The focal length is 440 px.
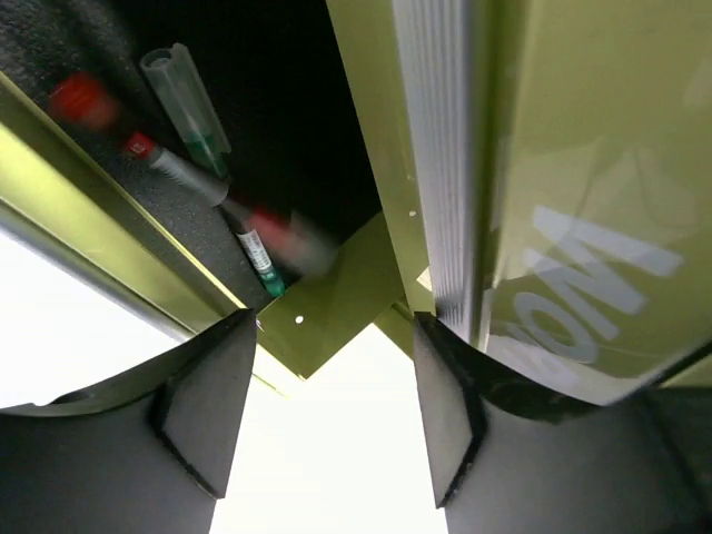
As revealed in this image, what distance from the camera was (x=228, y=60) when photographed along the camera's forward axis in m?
0.15

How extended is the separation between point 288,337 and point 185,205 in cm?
10.2

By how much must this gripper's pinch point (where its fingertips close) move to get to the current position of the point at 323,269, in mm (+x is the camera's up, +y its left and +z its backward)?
(18, 10, -119)

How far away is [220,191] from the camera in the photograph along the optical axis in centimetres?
17.7

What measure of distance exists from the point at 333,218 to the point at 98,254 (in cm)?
15.8

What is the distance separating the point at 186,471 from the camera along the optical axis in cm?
9.0

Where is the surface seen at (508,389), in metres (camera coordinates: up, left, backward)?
(-0.022, -0.030, -0.081)

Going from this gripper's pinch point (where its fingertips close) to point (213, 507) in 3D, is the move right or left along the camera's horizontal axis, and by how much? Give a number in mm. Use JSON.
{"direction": "left", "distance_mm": 28}

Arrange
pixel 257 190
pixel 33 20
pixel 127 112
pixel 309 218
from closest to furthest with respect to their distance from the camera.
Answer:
pixel 33 20 < pixel 127 112 < pixel 257 190 < pixel 309 218

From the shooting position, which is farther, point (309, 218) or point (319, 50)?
point (309, 218)

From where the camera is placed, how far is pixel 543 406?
0.07 meters

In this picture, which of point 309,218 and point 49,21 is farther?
point 309,218

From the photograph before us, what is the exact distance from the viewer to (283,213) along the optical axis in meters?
0.22

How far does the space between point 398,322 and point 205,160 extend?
0.14 meters

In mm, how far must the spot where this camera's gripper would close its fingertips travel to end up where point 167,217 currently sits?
83

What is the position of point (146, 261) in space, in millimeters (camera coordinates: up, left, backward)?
(2, 51, -111)

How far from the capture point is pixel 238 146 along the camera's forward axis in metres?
0.17

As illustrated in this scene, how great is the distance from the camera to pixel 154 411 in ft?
0.25

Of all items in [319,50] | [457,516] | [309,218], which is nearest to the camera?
[457,516]

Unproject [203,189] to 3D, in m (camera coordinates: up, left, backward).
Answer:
(0.032, 0.057, -0.173)

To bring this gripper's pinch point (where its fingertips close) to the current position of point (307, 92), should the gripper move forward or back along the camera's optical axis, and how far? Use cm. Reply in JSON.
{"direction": "forward", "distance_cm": 3.1}

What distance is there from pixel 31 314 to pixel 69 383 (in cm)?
5.5

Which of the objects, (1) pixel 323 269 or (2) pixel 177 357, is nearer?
(2) pixel 177 357

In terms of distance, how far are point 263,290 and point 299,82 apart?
0.12 m

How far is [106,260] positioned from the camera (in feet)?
0.34

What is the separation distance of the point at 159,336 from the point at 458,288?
0.649ft

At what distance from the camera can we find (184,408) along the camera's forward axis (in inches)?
3.46
